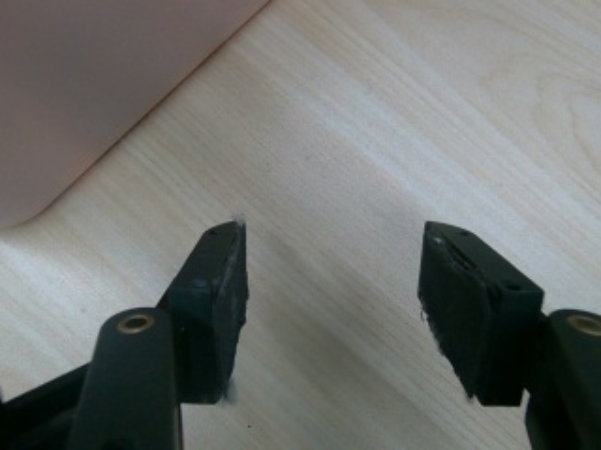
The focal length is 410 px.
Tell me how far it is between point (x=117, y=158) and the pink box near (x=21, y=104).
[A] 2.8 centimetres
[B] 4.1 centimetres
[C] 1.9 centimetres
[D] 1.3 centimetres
[B] 4.1 centimetres
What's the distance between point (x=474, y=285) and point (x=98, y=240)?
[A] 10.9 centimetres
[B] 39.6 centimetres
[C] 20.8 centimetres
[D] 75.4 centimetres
[A] 10.9 centimetres
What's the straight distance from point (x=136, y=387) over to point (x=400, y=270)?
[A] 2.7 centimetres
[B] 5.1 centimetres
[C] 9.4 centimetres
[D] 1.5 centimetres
[C] 9.4 centimetres
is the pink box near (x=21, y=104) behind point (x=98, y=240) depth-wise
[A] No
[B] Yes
[A] No
